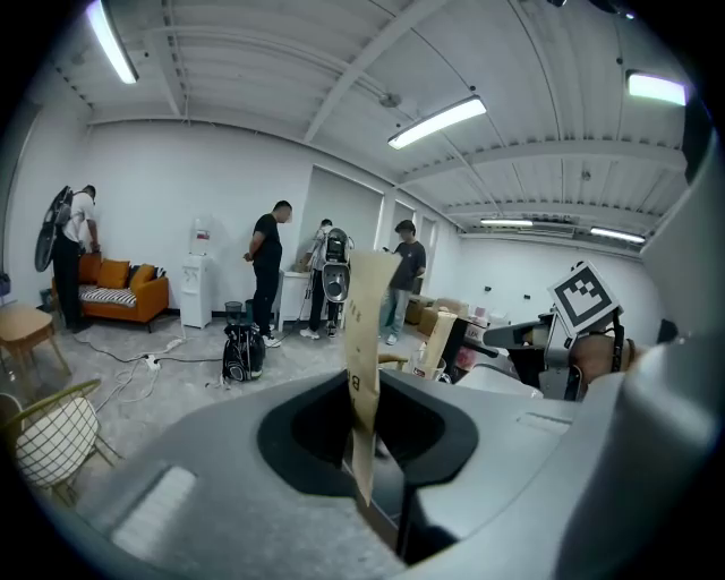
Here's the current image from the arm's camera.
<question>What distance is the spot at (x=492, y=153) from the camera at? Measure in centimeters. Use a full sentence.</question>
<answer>The spot at (x=492, y=153) sits 158.6 centimeters from the camera.</answer>
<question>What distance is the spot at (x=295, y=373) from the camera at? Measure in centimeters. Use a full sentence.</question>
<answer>The spot at (x=295, y=373) sits 140.8 centimeters from the camera.</answer>
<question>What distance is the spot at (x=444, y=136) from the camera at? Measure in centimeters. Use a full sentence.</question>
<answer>The spot at (x=444, y=136) sits 148.6 centimeters from the camera.</answer>
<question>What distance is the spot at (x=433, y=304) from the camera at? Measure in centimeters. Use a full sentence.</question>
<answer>The spot at (x=433, y=304) sits 335.2 centimeters from the camera.</answer>
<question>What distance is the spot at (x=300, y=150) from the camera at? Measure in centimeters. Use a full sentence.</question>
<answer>The spot at (x=300, y=150) sits 217.8 centimeters from the camera.</answer>
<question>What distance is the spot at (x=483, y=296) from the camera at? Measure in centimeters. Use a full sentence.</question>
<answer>The spot at (x=483, y=296) sits 422.5 centimeters from the camera.</answer>
